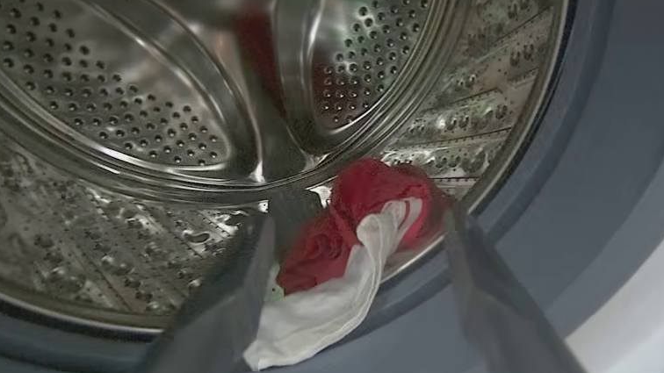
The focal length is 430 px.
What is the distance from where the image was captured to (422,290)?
0.834 ft

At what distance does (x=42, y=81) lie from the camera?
45.9cm

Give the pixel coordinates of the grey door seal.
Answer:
(598, 158)

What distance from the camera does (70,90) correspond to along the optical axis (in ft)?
1.55

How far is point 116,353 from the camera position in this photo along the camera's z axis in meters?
0.24

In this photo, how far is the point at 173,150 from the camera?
53.1 cm

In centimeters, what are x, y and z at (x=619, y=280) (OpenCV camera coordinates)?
(12.8, 4.2, 18.2)

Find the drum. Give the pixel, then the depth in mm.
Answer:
(72, 88), 471 mm

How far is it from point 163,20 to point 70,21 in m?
0.09

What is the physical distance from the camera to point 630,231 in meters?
0.16

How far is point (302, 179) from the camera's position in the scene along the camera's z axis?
1.880 ft

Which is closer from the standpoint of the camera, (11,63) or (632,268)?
(632,268)

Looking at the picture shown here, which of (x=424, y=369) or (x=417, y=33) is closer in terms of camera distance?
(x=424, y=369)

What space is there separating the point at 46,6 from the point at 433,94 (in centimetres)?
40.1

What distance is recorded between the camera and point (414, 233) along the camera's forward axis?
0.953 ft

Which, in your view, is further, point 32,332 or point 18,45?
point 18,45

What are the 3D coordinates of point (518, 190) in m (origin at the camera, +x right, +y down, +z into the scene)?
(0.098, 0.002, 0.222)

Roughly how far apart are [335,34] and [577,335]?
40.5 cm

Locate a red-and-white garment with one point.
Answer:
(343, 263)

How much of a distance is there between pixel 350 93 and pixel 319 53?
2.60 inches
